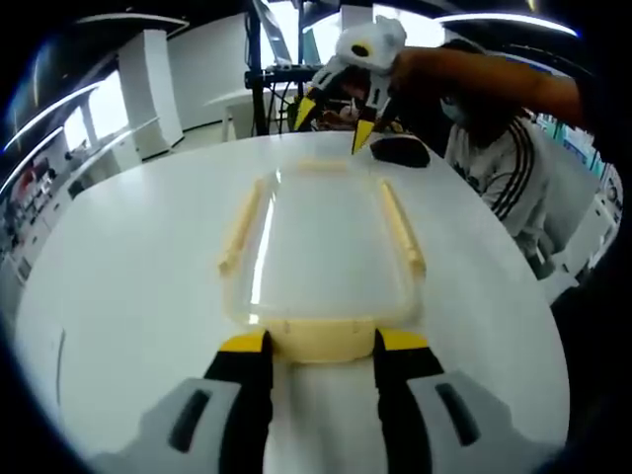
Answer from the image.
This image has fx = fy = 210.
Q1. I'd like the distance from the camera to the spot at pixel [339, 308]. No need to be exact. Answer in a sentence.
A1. The estimated depth of the spot at pixel [339, 308] from the camera is 5 in.

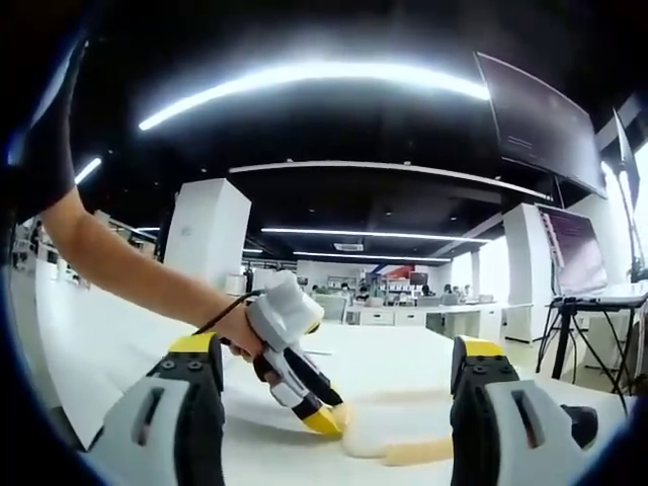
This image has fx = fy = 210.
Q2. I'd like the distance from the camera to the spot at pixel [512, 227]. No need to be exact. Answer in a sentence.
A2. The estimated depth of the spot at pixel [512, 227] from the camera is 127 in.

